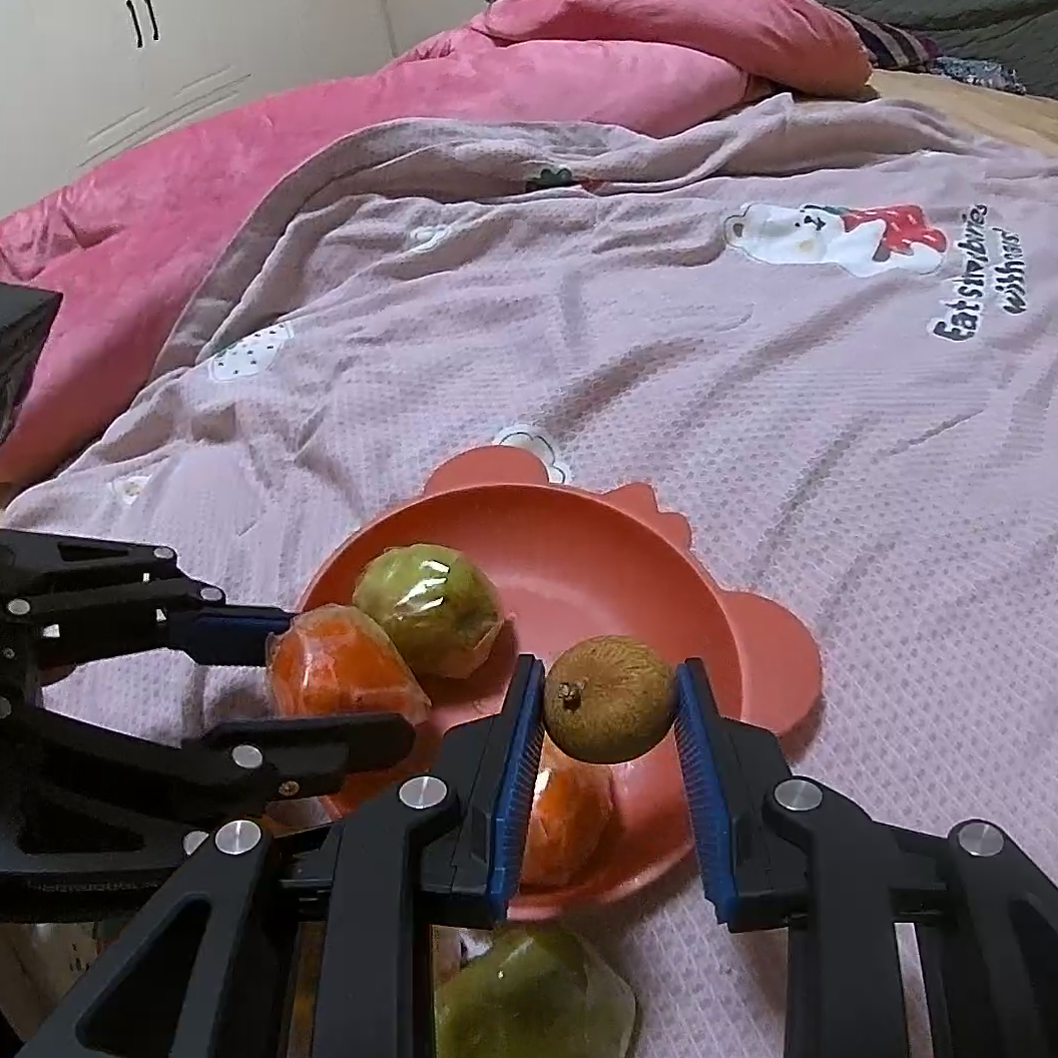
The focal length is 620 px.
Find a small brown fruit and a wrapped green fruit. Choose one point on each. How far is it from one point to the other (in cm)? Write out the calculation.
Small brown fruit: pixel (609, 696), depth ≈ 10.7 cm
Wrapped green fruit: pixel (425, 606), depth ≈ 17.8 cm
Gap across the image ≈ 5.5 cm
Depth gap = 17.8 - 10.7 = 7.1 cm
Straight-line distance = √(gap across the image² + depth gap²) = √(5.5² + 7.1²) = 9.0 cm
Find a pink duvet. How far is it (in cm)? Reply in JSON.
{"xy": [299, 132], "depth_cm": 37.6}
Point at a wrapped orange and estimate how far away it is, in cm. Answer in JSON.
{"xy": [566, 816], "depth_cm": 13.8}
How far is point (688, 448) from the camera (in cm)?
23.9
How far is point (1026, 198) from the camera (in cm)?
42.2
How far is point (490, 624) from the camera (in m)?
0.187
